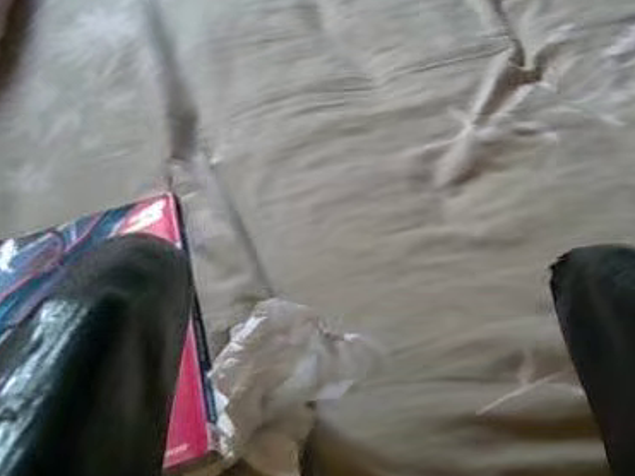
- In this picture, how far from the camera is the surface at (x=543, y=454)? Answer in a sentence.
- The surface at (x=543, y=454) appears at a camera distance of 36.5 centimeters.
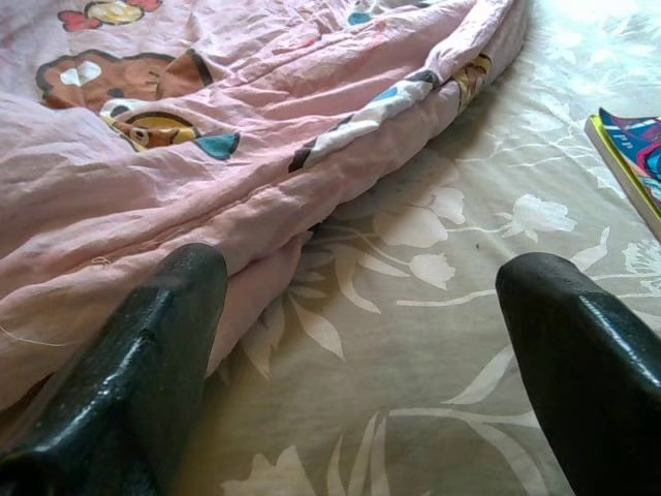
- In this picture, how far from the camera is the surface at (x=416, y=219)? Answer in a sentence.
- The surface at (x=416, y=219) appears at a camera distance of 31.0 centimeters.
